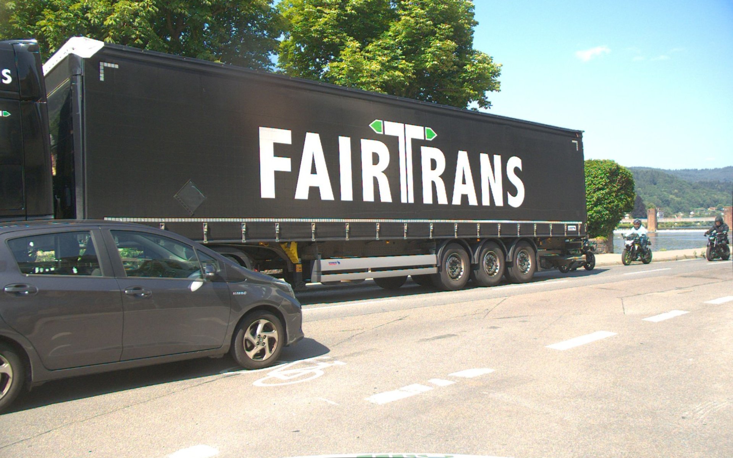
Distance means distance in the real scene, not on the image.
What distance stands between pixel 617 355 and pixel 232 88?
7183mm

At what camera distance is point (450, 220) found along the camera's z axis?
1392 cm

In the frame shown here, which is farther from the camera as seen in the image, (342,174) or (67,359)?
(342,174)

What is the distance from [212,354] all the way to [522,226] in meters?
11.0

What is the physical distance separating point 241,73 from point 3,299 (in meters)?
6.50

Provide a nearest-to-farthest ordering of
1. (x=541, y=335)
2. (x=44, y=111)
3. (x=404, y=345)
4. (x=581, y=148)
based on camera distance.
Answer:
(x=404, y=345) < (x=541, y=335) < (x=44, y=111) < (x=581, y=148)

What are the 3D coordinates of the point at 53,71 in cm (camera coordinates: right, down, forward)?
(-497, -229, 960)

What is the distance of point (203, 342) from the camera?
6035 millimetres

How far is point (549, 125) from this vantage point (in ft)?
54.8

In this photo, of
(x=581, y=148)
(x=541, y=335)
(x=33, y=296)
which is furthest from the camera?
(x=581, y=148)

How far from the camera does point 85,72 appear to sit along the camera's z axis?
9021 mm

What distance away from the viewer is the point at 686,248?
3454 centimetres

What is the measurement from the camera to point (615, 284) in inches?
578

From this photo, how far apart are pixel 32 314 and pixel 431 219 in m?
9.42

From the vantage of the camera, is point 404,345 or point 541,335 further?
point 541,335

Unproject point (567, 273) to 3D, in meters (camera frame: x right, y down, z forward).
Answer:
(5.88, 1.39, 18.57)

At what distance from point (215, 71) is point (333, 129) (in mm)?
2506

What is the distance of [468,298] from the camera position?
12107 millimetres

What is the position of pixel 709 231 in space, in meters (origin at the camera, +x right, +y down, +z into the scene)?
(13.62, 0.22, 24.91)

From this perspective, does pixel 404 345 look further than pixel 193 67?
No

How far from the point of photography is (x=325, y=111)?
11.6 meters

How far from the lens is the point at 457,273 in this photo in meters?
14.1

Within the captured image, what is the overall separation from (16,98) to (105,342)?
4.72 m
